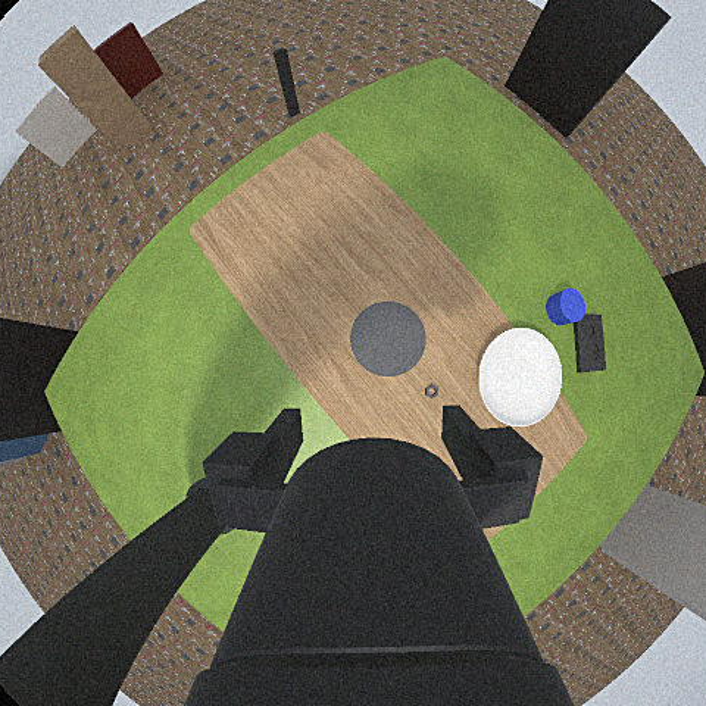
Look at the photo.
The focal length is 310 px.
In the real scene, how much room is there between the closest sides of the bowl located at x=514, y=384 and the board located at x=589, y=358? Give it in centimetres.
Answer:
6 centimeters
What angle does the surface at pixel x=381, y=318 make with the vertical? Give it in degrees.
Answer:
90 degrees
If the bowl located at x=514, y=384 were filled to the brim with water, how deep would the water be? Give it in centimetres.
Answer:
3 centimeters
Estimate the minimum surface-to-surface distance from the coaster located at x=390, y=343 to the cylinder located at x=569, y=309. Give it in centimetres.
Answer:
20 centimeters
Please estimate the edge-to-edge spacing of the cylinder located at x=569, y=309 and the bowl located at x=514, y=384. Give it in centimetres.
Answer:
5 centimeters
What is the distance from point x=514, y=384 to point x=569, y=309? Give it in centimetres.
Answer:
14 centimeters
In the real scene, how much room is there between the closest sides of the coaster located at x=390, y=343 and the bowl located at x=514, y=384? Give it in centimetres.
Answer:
8 centimeters
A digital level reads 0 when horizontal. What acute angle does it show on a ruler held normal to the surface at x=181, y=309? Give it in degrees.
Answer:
90 degrees
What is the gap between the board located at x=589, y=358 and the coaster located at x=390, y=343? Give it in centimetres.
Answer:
26 centimeters
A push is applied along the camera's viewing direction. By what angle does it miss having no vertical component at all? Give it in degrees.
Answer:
86 degrees
